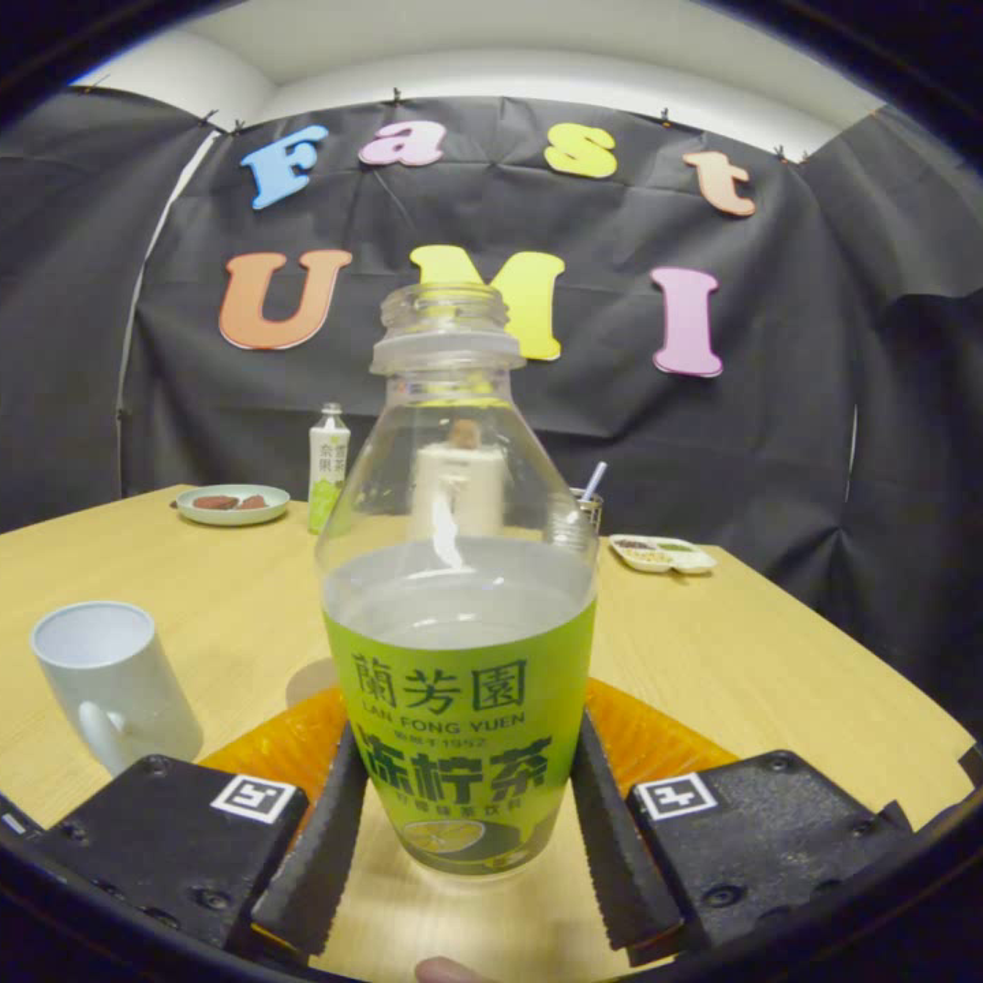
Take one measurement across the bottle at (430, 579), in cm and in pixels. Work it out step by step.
Physical span ~ 5.7 cm
Edges: (321, 579), (594, 579)
Span in the image = 594 - 321 = 273 px
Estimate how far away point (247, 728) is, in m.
0.211
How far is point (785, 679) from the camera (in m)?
0.289
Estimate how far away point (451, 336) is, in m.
0.088
